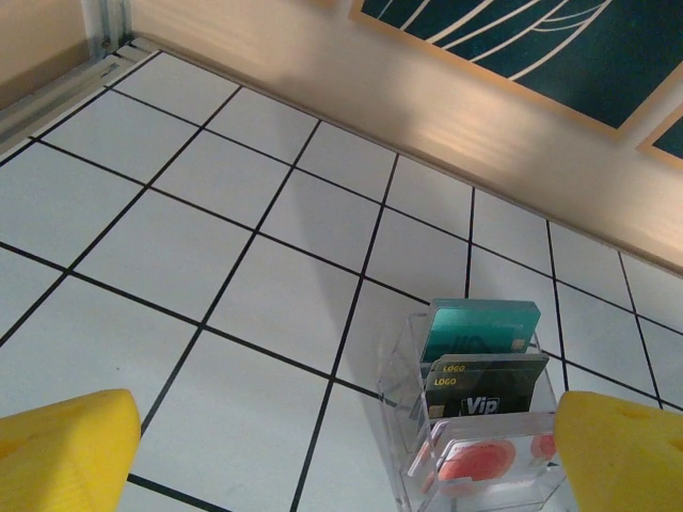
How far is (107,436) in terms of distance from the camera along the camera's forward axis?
0.08 metres

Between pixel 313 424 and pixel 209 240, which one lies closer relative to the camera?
pixel 313 424

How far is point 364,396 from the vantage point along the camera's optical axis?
30.1cm

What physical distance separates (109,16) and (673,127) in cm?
63.8

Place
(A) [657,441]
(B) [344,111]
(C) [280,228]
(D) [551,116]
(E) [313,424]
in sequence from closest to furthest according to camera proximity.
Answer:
1. (A) [657,441]
2. (E) [313,424]
3. (C) [280,228]
4. (D) [551,116]
5. (B) [344,111]

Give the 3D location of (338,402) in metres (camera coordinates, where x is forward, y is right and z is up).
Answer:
(0.293, 0.000, -0.100)

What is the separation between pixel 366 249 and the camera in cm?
39.0

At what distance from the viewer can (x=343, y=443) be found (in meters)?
0.28

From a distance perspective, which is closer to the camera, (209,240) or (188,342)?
(188,342)

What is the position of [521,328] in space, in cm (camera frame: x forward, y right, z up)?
(29.4, 12.7, -4.9)

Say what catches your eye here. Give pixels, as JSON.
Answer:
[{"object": "clear rack", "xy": [397, 373]}]

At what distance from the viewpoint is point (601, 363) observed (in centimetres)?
39.2

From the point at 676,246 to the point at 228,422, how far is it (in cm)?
58.2

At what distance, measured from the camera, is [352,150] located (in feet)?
1.56

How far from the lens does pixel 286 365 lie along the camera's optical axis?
0.977ft

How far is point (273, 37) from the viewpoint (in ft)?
1.57

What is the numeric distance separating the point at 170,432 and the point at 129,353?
0.06m

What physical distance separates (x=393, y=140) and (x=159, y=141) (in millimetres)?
275
